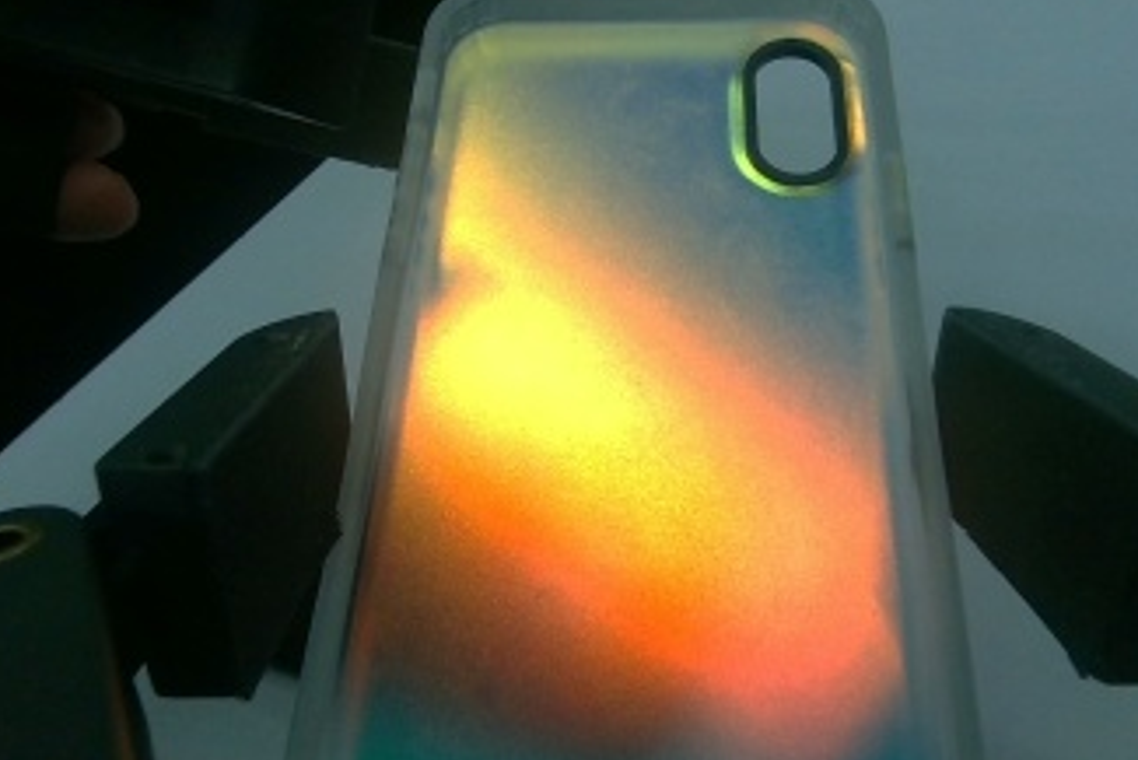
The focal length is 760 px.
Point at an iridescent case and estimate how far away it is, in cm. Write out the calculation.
Position in the image: (639, 604)
Opposite edges: (362, 383), (926, 383)
Apparent size = 926 − 362 = 564 px
Real size ≈ 6.9 cm
Depth = focal length × real size / apparent size = 760 × 6.9 / 564 = 9.3 cm
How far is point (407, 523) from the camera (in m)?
0.090
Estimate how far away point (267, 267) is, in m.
0.383
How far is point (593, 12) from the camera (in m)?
0.112
